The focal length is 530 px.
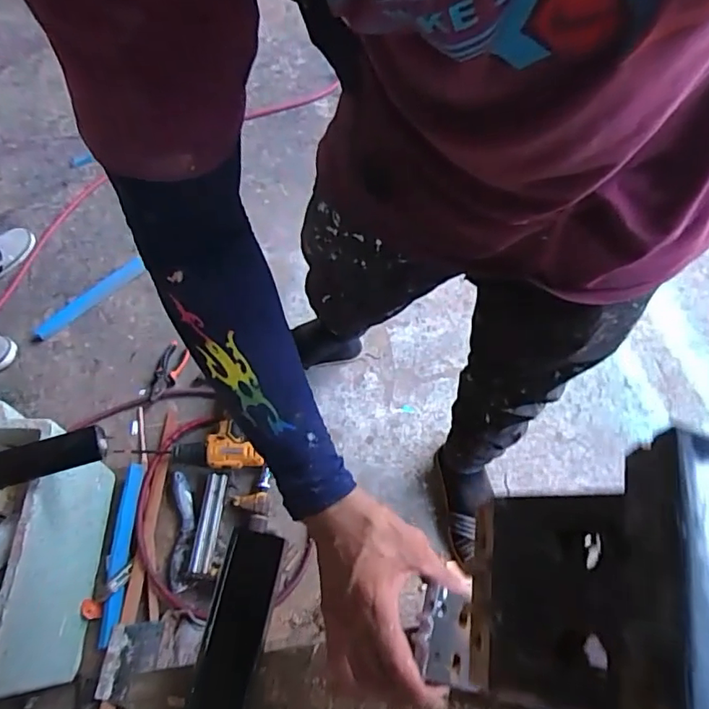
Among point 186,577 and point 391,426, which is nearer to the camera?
point 186,577

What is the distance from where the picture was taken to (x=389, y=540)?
0.399m

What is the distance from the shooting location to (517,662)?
0.163 meters

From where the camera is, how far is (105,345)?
3.979 feet

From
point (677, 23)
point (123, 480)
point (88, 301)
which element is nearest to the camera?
point (677, 23)

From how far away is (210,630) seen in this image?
439 mm

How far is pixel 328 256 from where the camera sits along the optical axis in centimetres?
66.6

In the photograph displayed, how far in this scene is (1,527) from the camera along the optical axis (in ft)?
2.607

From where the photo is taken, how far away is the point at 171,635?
3.008 ft

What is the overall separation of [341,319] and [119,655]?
2.365ft

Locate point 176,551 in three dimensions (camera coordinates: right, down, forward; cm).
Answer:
(-35.1, 38.9, 99.3)

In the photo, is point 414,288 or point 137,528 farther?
point 137,528

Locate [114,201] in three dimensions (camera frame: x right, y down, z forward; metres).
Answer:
(-0.642, -0.398, 1.403)

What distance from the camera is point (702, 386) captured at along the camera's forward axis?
1253 millimetres

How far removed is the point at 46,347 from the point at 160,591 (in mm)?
629

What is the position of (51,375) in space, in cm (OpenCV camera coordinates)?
(-69.3, 5.3, 116.4)

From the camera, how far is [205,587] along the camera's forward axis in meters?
0.970

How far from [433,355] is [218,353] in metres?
0.909

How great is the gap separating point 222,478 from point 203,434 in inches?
4.15

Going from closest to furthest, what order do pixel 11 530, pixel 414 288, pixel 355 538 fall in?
pixel 355 538 → pixel 414 288 → pixel 11 530

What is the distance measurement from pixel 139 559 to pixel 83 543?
0.111m

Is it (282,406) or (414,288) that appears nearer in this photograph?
(282,406)

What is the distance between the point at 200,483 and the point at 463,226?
0.772m
